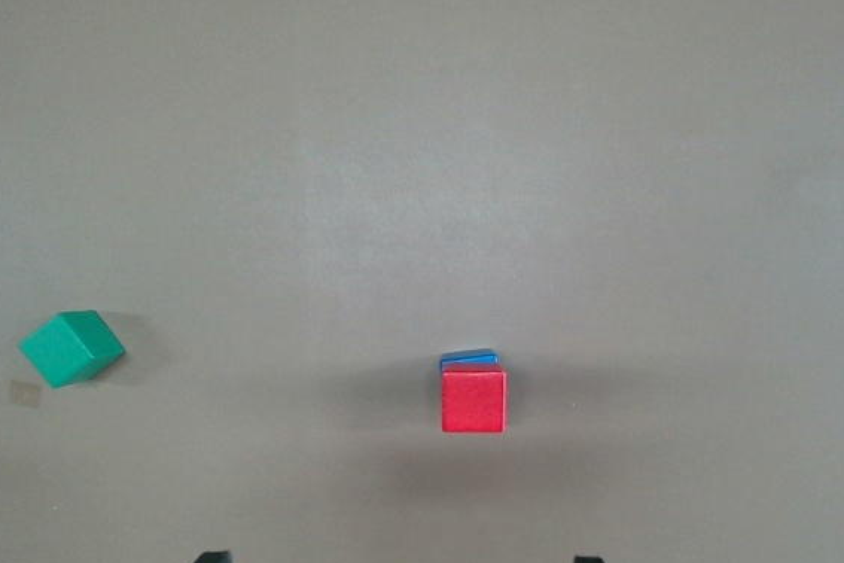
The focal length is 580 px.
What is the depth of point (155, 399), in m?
0.550
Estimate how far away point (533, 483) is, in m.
0.558
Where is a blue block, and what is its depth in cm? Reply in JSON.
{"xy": [471, 358], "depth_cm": 49.9}
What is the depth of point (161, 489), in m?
0.563
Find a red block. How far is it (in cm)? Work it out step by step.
Position in the image: (472, 402)
Edges: (474, 365), (474, 432)
Apparent span = 432 - 365 = 67 px
Actual span ≈ 5.2 cm
Distance = focal length · actual span / apparent span = 580 · 5.2 / 67 = 45.0 cm
